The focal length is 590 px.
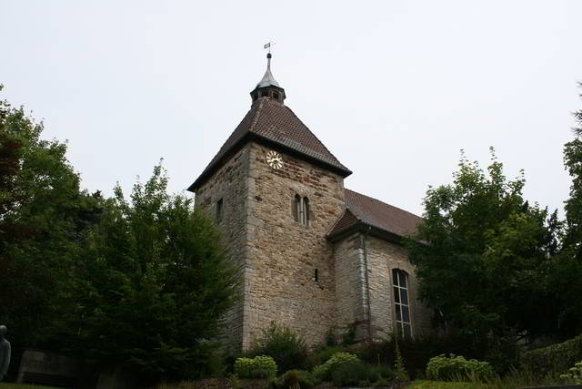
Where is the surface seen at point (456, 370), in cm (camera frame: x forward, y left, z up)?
(1235, -346, -368)

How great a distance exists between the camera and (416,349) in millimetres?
16141

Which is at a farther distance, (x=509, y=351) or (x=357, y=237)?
(x=357, y=237)

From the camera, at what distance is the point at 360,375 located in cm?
1278

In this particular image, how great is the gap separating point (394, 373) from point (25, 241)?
11.6m

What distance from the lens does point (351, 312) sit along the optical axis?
19.5 m

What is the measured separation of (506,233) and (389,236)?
5919 millimetres

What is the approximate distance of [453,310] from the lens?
16.5 m

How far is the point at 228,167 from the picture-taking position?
2245 cm

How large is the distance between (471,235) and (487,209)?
3.05ft

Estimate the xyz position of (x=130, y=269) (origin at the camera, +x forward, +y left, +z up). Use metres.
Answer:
(14.94, 4.07, -1.89)

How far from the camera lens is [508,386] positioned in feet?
30.5

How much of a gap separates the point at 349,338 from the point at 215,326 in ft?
18.0

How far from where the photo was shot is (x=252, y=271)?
18844mm

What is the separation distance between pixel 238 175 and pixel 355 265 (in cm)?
532

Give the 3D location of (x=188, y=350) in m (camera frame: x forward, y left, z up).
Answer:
(14.27, 2.48, -3.76)

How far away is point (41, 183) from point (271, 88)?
1117cm

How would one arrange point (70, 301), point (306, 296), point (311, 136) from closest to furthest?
point (70, 301)
point (306, 296)
point (311, 136)

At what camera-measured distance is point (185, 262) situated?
1530 centimetres

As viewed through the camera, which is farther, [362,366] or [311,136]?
[311,136]

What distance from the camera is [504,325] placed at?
1576cm

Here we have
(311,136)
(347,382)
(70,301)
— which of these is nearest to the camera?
(347,382)

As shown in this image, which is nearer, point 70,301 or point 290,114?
point 70,301
